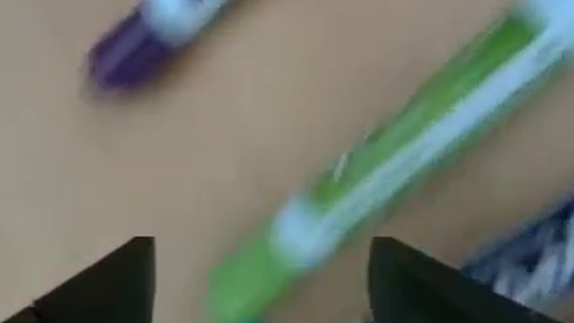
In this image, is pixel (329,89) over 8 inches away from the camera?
nope

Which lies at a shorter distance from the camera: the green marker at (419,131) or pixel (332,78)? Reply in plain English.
The green marker at (419,131).

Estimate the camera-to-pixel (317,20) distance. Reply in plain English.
Estimated at 6.8 inches.

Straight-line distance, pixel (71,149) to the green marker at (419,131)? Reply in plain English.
Looks like 4.7 inches.

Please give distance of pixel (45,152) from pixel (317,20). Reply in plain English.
Straight line: 4.2 inches.

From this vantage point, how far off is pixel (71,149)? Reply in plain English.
7.6 inches, roughly.

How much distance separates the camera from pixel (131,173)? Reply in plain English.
Roughly 7.4 inches.

